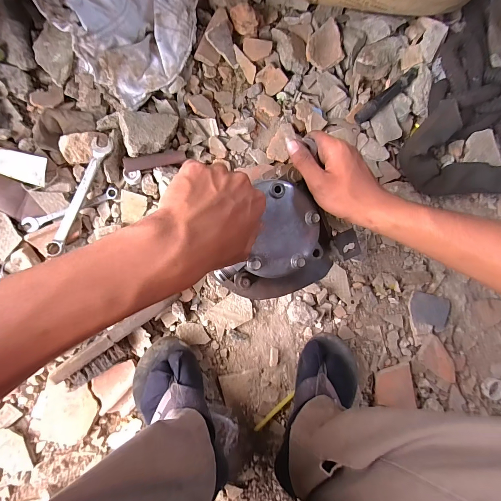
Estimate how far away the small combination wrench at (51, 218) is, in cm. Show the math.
Edges: (21, 228), (118, 191)
Real span across the line of sight ≈ 17.2 cm
Span in pixels = √((118 - 21)² + (228 - 191)²) = 104 px
Focal length ≈ 290 px
Distance from the camera = focal length · real span / span in pixels = 290 · 17.2 / 104 = 48.0 cm
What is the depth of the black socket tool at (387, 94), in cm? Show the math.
Edges: (355, 122), (417, 68)
Real span across the line of sight ≈ 15.2 cm
Span in pixels = √((417 - 355)² + (122 - 68)²) = 82 px
Distance from the camera = focal length · real span / span in pixels = 290 · 15.2 / 82 = 53.8 cm
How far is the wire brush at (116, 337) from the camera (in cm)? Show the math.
Edges: (51, 382), (175, 294)
Real span across the line of sight ≈ 24.8 cm
Span in pixels = √((175 - 51)² + (382 - 294)²) = 152 px
Distance from the camera = focal length · real span / span in pixels = 290 · 24.8 / 152 = 47.3 cm
